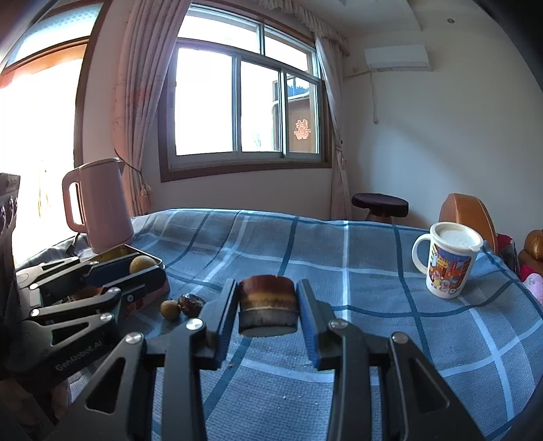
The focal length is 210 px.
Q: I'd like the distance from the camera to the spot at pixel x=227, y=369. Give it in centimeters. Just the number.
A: 16.5
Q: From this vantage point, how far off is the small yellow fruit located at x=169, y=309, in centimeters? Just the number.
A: 22.0
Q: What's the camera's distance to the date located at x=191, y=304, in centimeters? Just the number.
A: 22.2
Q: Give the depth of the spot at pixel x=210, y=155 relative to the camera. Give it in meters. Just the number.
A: 1.383
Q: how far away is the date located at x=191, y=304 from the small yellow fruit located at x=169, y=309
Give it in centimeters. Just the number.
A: 3.2
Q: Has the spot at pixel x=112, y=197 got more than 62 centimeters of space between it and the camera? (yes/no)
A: no
